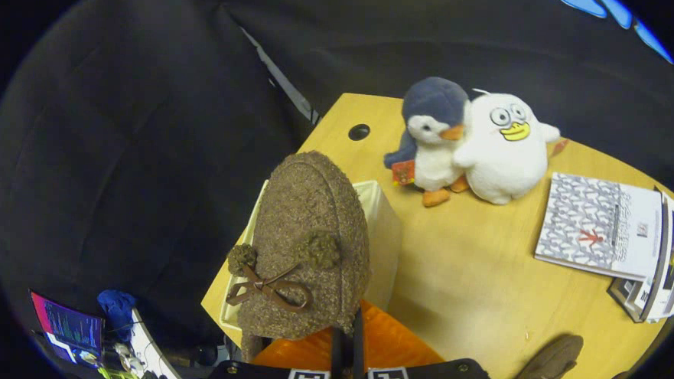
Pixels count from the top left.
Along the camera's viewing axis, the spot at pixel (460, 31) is 37.8 cm out.
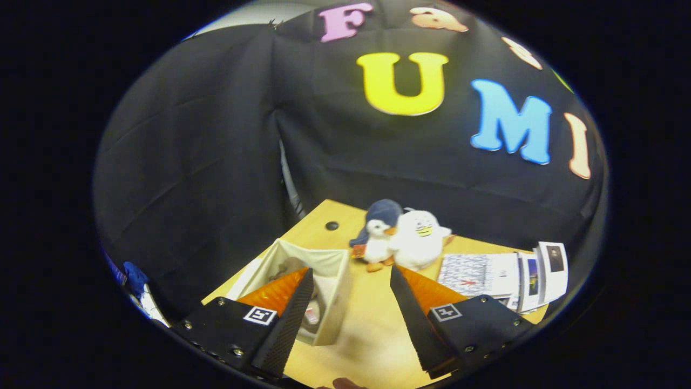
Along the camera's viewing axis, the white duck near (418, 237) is 42.8 cm out.
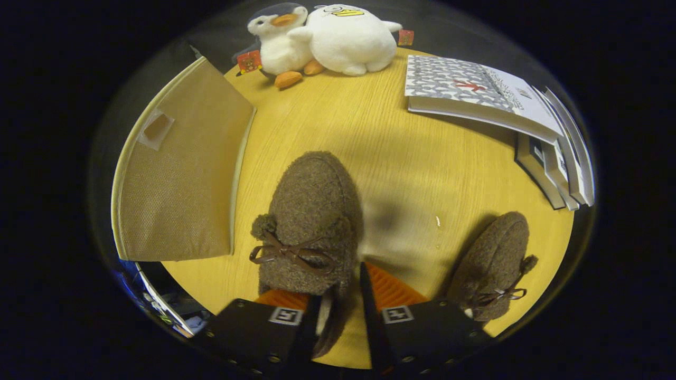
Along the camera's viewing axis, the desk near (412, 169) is 18.7 cm out.
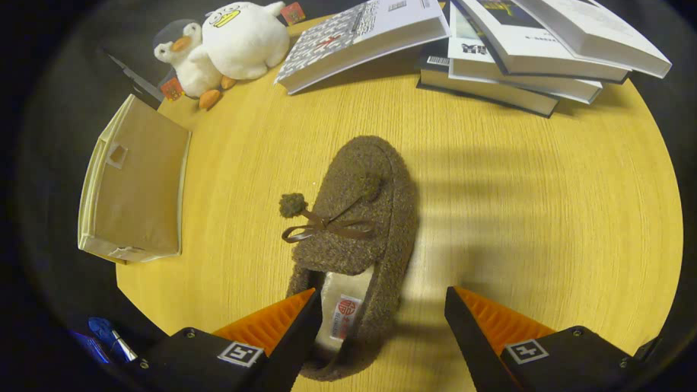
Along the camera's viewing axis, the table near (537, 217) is 18.3 cm out.
